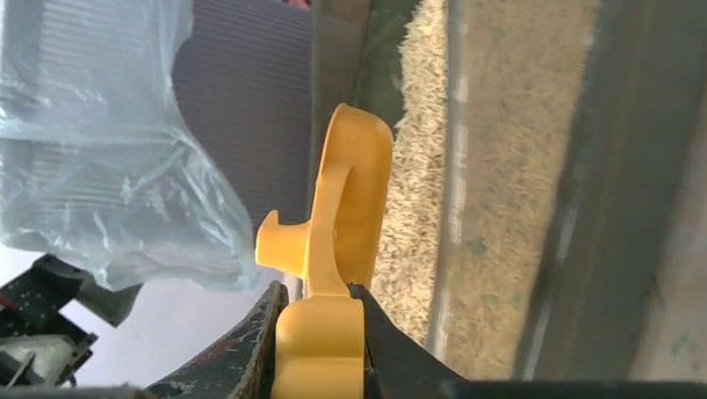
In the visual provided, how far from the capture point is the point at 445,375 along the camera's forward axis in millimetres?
85

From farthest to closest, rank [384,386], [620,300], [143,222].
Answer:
[143,222], [620,300], [384,386]

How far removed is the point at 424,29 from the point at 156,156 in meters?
0.204

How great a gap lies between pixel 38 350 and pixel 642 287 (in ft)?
1.320

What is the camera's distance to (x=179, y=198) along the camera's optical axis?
358mm

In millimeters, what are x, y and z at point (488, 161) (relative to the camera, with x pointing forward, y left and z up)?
(158, -42, 12)

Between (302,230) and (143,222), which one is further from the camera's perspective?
(143,222)

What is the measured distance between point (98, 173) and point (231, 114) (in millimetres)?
99

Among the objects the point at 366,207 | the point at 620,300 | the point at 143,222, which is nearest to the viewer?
the point at 620,300

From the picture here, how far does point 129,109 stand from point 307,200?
14.4 centimetres

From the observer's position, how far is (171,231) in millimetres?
366

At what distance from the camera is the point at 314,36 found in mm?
356

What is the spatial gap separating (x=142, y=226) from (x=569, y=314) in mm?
302

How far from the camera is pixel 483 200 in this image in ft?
0.523

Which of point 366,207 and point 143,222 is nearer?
point 366,207

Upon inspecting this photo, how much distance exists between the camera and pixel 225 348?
97 millimetres

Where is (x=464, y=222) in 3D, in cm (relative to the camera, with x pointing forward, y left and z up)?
(16.1, -3.5, -0.7)

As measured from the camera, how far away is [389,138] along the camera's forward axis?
0.733ft

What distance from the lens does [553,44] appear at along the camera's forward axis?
15.5cm

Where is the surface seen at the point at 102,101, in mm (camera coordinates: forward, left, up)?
(323, 163, 64)

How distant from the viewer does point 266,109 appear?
1.219ft

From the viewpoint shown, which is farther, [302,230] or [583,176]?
[302,230]
